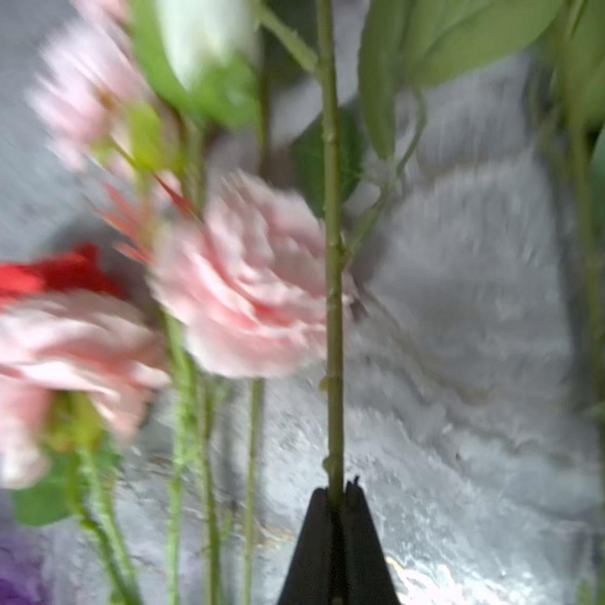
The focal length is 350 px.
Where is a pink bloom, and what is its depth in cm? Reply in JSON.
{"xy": [240, 268], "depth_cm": 11.4}
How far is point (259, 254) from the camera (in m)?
0.118
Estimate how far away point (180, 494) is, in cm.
18.1
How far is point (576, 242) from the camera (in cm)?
13.2
